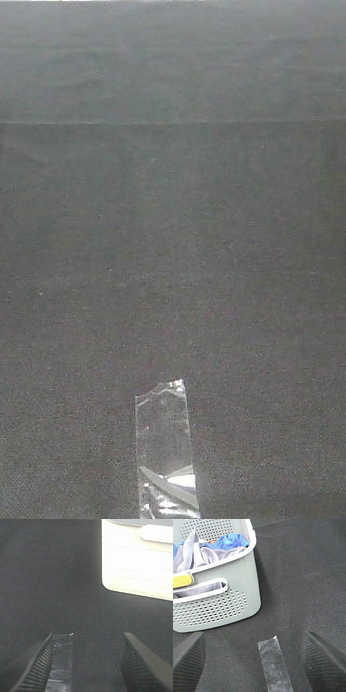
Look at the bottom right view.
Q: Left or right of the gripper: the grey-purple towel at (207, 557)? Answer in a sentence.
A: Horizontally, the grey-purple towel at (207, 557) is offset from the gripper to the left.
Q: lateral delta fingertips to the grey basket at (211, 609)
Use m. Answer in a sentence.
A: The lateral offset of the grey basket at (211, 609) from the gripper fingertips is 0.08 m to the left.
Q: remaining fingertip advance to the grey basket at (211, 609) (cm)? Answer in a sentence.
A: The along-axis distance from the fingertips to the grey basket at (211, 609) works out to 24 cm.
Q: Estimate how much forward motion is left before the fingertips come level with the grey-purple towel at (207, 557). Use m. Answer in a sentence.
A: The forward offset of the grey-purple towel at (207, 557) from the gripper's fingertips along the gripper's pointing direction is 0.35 m.
